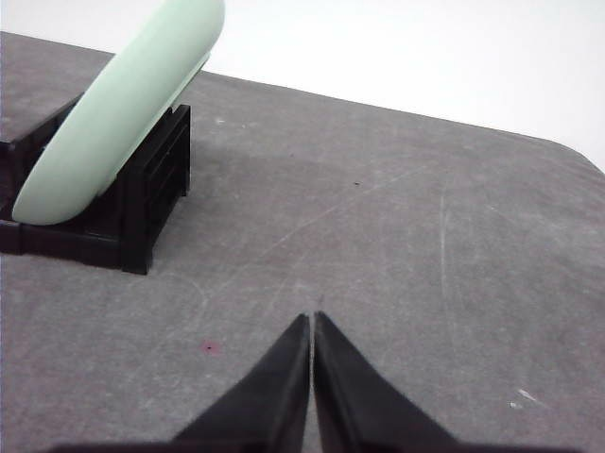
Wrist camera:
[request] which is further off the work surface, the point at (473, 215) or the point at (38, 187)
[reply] the point at (38, 187)
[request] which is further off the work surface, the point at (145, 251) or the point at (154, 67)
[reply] the point at (154, 67)
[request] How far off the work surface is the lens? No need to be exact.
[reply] 21 centimetres
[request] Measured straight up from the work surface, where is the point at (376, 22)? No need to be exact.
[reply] 12 centimetres
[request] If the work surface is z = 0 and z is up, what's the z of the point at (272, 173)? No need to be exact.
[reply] 0 centimetres
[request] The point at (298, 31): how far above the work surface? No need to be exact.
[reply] 9 centimetres
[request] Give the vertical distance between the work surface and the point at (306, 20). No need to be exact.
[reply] 10 centimetres
